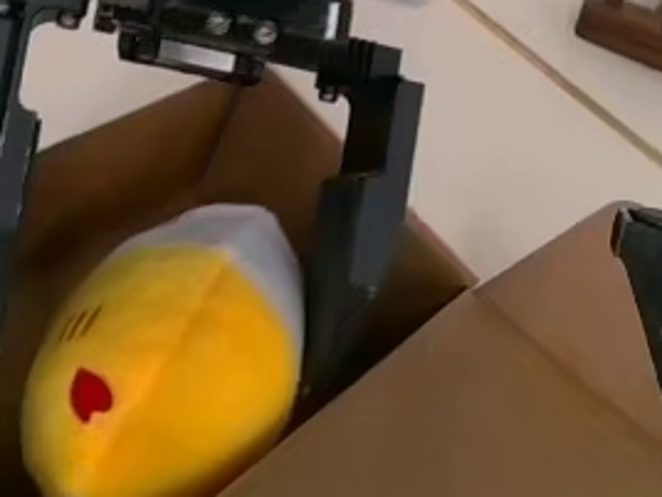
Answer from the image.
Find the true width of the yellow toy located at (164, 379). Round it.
That'd be about 8 centimeters.
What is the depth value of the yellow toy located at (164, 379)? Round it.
The depth is 20 centimeters.
